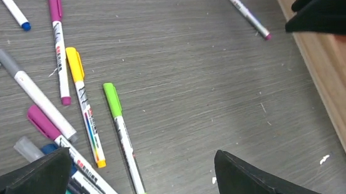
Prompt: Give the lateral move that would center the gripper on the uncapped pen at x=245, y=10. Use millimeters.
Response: Right 171 millimeters.

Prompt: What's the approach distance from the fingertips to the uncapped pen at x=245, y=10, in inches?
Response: About 13.3 inches.

